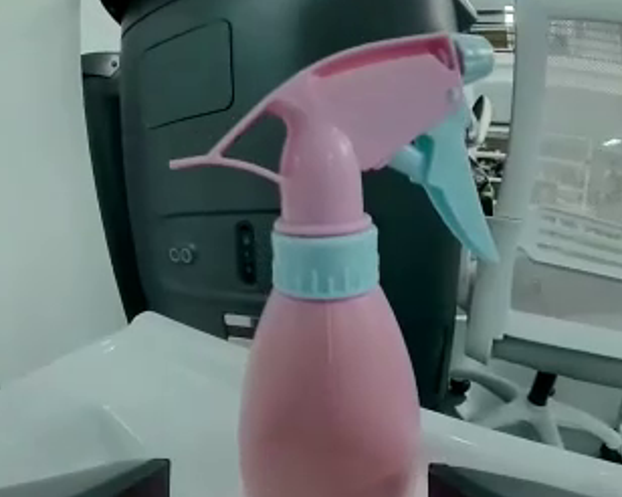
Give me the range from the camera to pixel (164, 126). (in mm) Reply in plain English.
In this image, the depth of pixel (164, 126) is roughly 413 mm.
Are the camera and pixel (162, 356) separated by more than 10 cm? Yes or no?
yes
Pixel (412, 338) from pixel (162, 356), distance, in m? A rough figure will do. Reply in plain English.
Between pixel (412, 338) and pixel (162, 356), the distance is 0.32 m.
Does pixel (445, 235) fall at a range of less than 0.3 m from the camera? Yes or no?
no
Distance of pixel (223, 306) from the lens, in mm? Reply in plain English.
Seen from the camera, pixel (223, 306) lies at a depth of 440 mm.
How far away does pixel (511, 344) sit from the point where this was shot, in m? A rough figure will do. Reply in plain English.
Pixel (511, 344) has a depth from the camera of 0.40 m.
